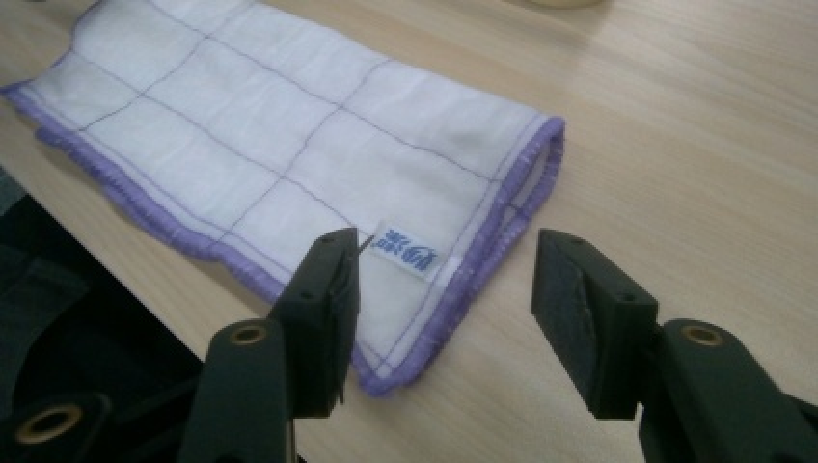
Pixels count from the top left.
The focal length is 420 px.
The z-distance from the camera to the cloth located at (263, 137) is 199 mm.
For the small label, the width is 14 mm.
